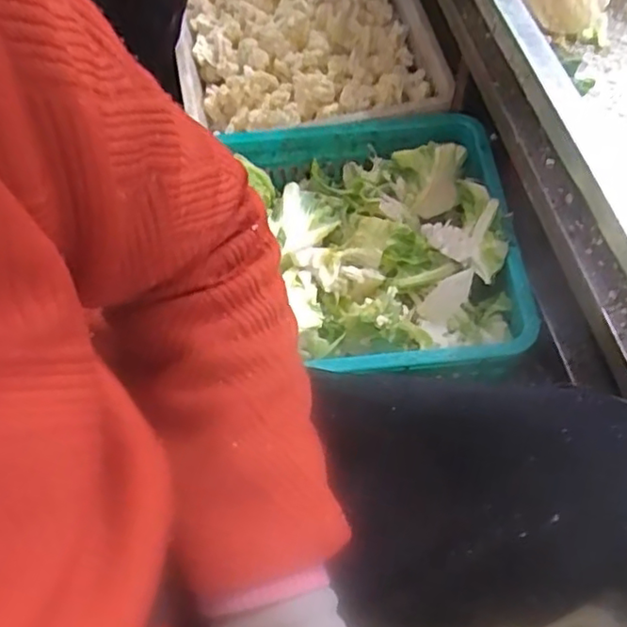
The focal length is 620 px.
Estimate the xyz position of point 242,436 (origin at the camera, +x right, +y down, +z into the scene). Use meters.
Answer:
(-0.034, 0.063, 0.310)

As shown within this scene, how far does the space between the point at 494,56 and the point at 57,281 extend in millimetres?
597

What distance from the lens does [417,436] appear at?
1.180ft

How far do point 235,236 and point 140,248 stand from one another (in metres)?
0.065

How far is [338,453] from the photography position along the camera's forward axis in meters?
0.374

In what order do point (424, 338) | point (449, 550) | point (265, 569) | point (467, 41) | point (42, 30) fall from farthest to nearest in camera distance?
1. point (467, 41)
2. point (424, 338)
3. point (449, 550)
4. point (265, 569)
5. point (42, 30)

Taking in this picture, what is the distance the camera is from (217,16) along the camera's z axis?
3.445 feet

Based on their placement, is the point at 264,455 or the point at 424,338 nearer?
the point at 264,455

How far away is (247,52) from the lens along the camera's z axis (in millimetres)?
953

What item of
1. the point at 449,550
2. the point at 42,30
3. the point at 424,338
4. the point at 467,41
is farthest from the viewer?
the point at 467,41

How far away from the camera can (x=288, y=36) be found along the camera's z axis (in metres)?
0.958

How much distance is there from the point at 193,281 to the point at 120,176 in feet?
0.284

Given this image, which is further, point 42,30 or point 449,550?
point 449,550

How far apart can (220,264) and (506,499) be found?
0.203 meters

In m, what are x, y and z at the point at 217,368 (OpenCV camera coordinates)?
(-0.046, 0.030, 0.321)

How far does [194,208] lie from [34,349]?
12.9 cm

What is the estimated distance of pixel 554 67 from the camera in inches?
22.04

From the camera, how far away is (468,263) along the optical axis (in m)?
0.689

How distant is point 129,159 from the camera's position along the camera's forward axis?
0.255 metres

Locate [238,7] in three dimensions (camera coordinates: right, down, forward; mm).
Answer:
(-102, -450, 1034)

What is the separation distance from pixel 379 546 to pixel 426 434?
74mm

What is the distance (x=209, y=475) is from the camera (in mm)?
303

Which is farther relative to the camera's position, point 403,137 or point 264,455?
point 403,137
